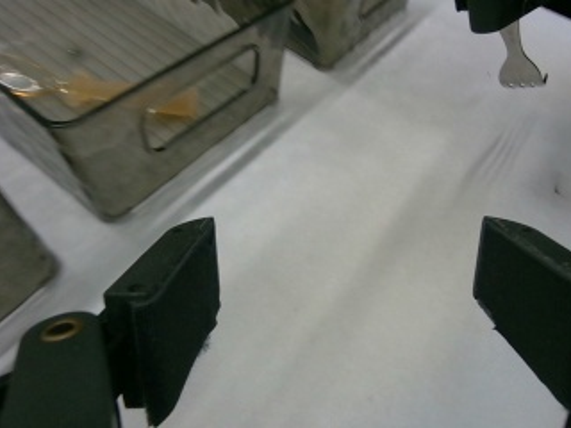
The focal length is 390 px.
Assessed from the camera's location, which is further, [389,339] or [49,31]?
[49,31]

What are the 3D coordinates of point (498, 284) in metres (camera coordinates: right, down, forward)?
(0.050, 0.017, 0.087)

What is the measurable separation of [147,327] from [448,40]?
0.39m

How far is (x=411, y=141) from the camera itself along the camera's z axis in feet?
0.92

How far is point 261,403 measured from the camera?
181 mm

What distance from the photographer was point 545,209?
25.9 centimetres

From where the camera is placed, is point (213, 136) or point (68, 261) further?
point (213, 136)

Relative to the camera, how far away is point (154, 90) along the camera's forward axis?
0.18 metres

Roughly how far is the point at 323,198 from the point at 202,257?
16.2 centimetres

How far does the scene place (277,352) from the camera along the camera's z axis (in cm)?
19.3

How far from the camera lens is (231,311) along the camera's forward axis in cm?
20.2

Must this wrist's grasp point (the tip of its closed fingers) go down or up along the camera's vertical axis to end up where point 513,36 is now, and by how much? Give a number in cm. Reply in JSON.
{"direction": "up", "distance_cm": 8.9}

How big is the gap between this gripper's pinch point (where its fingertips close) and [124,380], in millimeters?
67

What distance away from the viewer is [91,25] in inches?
11.97

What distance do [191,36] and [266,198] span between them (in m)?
0.16

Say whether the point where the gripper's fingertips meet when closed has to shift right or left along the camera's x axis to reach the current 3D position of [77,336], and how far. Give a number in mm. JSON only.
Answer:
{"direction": "left", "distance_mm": 52}

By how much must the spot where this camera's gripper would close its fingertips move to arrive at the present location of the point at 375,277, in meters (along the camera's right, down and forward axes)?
(0.033, 0.029, 0.107)

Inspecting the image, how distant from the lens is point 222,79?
287 millimetres

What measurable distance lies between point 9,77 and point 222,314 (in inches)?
8.35

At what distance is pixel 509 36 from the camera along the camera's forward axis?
168 millimetres

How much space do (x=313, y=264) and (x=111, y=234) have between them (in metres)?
0.11

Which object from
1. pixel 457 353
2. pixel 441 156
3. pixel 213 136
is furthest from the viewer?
pixel 441 156

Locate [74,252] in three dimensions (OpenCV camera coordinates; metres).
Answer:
(-0.109, 0.020, 0.211)

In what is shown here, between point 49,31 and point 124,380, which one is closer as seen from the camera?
point 124,380

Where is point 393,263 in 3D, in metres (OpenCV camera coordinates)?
(0.064, 0.029, 0.225)

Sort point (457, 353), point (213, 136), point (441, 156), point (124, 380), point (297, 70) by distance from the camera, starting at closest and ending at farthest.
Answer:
point (124, 380)
point (457, 353)
point (213, 136)
point (441, 156)
point (297, 70)

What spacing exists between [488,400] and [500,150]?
18.5 cm
